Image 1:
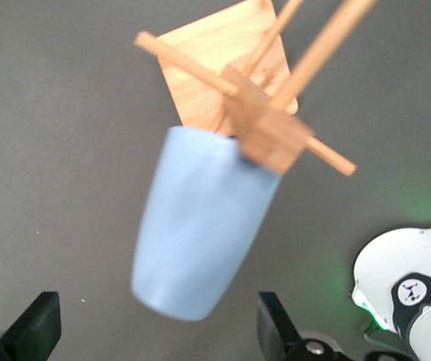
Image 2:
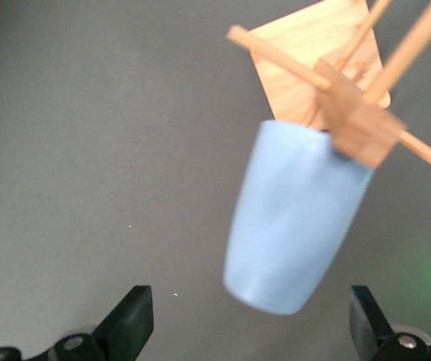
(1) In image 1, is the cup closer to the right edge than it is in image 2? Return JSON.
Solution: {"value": "no"}
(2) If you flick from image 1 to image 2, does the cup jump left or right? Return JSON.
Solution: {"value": "right"}
